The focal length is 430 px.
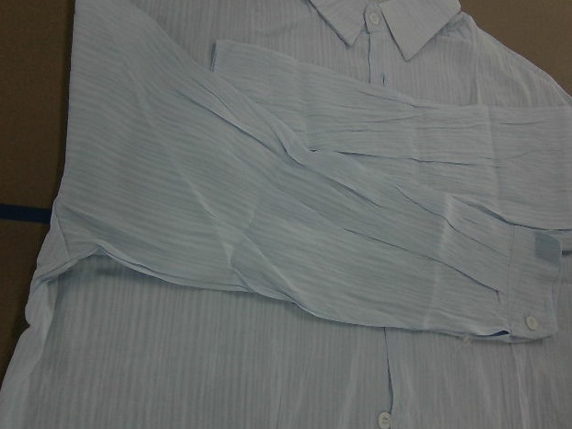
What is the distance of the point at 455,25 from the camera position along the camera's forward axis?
0.464m

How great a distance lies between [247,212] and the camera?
0.331m

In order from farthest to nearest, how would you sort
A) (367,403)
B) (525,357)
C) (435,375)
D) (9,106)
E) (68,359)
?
(525,357) → (435,375) → (367,403) → (9,106) → (68,359)

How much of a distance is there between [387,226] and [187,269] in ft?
0.573

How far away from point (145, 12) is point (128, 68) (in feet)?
0.177

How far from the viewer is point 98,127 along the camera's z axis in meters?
0.308

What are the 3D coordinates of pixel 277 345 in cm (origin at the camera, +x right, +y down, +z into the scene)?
(-0.6, 9.7, 31.5)

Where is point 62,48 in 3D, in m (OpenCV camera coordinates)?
(-0.165, -0.122, 0.315)

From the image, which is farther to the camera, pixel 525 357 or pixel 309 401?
pixel 525 357

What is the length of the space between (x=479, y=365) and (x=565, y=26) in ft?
1.487

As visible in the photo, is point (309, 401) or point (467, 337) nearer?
point (309, 401)

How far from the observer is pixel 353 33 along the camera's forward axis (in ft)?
1.357

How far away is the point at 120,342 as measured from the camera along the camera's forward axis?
0.280 meters

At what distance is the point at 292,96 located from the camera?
372 millimetres

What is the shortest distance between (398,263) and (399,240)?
0.067ft

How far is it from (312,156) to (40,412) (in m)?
0.263

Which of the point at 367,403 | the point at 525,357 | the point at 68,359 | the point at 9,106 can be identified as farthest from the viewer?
the point at 525,357

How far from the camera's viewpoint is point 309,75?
0.383 m

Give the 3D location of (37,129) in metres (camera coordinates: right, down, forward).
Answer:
(-0.171, -0.059, 0.295)

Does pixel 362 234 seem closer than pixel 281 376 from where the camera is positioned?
No

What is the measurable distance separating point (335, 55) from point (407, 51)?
0.084 m

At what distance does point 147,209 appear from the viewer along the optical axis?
30.6cm

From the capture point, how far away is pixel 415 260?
1.229 ft
